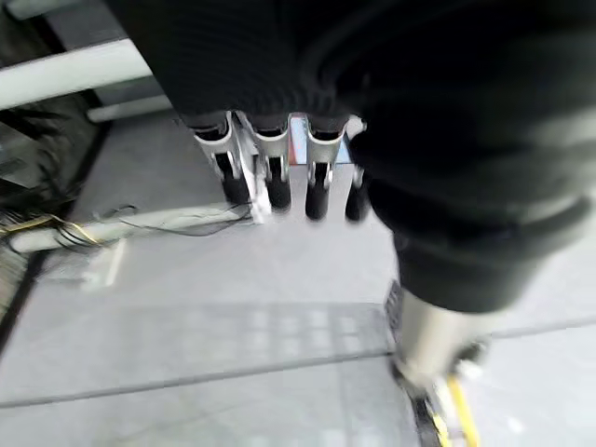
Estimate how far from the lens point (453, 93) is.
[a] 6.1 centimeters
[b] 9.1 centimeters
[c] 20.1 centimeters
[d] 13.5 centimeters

[a]

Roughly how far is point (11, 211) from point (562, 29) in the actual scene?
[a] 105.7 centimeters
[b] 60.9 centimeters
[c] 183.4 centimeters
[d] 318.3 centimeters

[a]

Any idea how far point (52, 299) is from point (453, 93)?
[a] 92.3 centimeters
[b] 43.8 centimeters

[a]

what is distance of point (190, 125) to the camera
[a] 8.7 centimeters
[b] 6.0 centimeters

[a]

